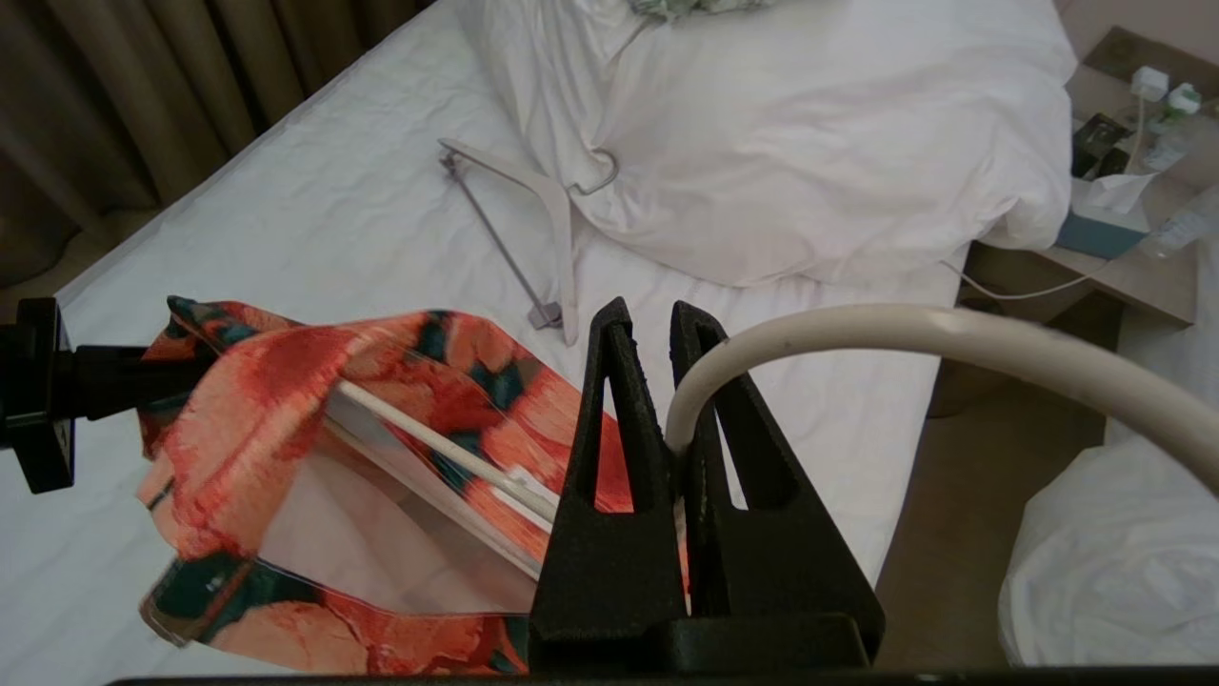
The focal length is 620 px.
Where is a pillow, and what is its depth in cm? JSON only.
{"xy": [831, 131], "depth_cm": 89.0}
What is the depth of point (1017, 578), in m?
1.064
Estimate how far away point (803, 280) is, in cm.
105.1
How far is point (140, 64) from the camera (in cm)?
131.6
